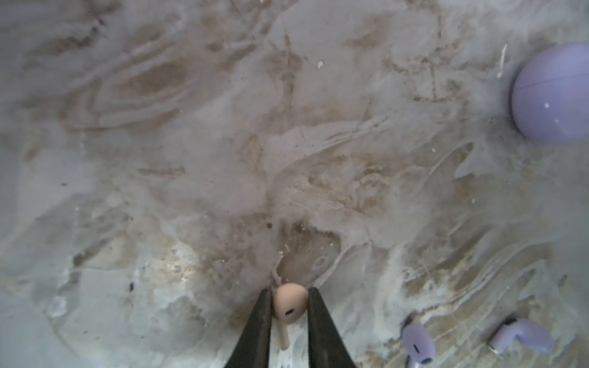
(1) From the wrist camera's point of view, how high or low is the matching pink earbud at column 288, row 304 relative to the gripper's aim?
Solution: 3 mm down
